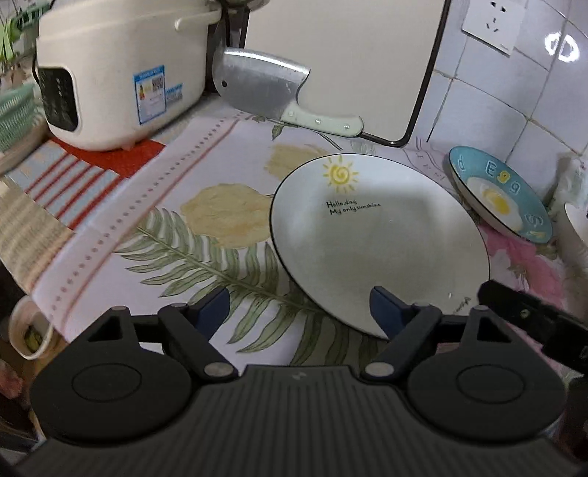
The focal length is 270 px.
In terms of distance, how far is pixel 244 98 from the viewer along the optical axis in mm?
366

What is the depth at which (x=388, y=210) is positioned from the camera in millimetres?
274

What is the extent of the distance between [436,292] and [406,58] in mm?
285

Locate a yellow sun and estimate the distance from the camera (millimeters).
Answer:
[339, 175], 275 millimeters

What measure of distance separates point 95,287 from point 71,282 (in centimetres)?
2.8

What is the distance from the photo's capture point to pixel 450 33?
265 millimetres

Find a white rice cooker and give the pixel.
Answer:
(118,73)

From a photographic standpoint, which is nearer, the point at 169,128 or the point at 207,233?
the point at 207,233

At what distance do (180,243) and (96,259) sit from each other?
8.1cm

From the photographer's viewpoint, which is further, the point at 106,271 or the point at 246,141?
the point at 246,141

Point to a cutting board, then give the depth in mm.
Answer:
(349,55), 306 mm

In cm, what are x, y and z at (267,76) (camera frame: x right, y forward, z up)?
(-4.0, 34.4, 21.6)

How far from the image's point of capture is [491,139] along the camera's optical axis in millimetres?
346

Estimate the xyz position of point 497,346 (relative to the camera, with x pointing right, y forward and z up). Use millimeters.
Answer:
(59, 59, -34)

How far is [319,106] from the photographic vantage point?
1.177 ft

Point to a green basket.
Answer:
(15, 114)

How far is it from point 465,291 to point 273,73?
35.1 cm

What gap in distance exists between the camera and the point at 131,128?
0.265 meters

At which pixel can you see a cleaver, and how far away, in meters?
(272, 92), 0.353 meters

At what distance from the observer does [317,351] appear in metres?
0.174

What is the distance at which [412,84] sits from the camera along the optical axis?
30.3 cm

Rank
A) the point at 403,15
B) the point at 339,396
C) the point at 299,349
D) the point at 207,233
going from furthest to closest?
the point at 403,15 → the point at 207,233 → the point at 299,349 → the point at 339,396
